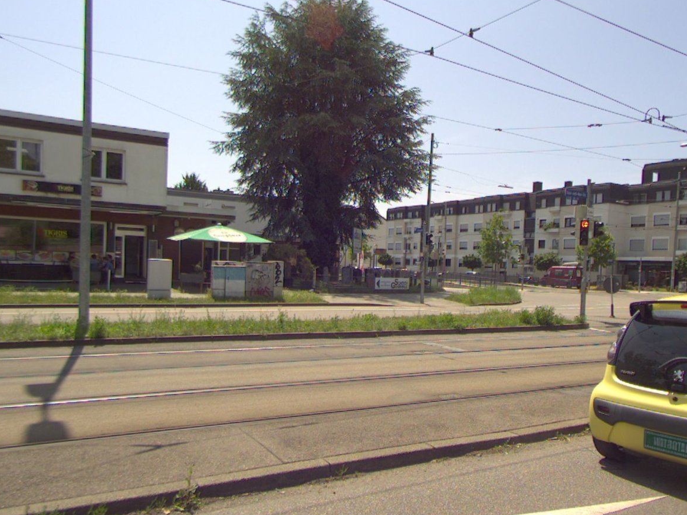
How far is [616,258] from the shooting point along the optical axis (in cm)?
7207

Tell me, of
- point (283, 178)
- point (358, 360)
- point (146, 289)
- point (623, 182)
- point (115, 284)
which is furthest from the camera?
point (623, 182)

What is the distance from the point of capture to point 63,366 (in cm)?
771

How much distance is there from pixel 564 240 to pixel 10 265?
66627 mm

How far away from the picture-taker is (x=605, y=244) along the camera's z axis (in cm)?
6099

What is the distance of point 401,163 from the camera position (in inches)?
1405

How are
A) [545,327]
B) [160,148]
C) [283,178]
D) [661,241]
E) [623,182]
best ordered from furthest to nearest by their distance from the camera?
[623,182] → [661,241] → [283,178] → [160,148] → [545,327]

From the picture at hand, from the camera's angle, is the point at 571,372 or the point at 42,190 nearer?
the point at 571,372

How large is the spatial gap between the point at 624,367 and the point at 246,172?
1338 inches

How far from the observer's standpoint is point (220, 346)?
9734mm

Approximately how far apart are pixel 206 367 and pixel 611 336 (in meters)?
5.24

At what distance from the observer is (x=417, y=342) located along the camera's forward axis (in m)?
11.3

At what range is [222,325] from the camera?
36.7 ft

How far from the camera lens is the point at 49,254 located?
27.0 metres

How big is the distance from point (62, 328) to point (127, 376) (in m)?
3.30

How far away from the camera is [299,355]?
30.3ft

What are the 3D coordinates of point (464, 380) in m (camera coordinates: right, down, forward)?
(1.62, 1.57, 7.62)

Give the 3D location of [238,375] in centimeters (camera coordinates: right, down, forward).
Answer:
(-134, 146, 744)

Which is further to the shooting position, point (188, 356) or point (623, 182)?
point (623, 182)

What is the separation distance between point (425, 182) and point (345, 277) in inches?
526

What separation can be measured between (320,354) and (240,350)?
4.27 ft

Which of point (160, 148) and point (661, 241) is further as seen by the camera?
point (661, 241)

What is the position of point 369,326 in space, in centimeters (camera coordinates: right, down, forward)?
(57, 144, 1246)
